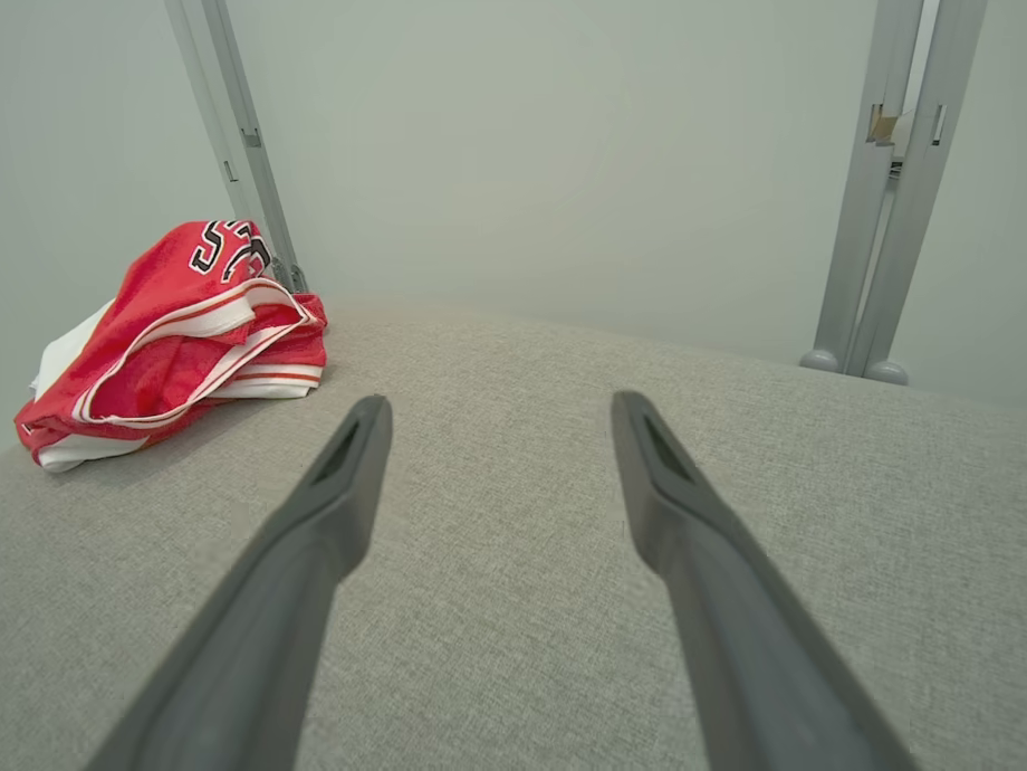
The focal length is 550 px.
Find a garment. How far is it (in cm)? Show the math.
Pixel: (205, 336)
Edges: (36, 377), (291, 294)
Size in the image = √((291 - 36)² + (377 - 294)²) = 268 px
Physical size ≈ 18.9 cm
Depth = focal length × physical size / size in the image = 550 × 18.9 / 268 = 38.8 cm
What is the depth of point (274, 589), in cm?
6.9
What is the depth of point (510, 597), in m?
0.234
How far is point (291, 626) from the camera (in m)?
0.067
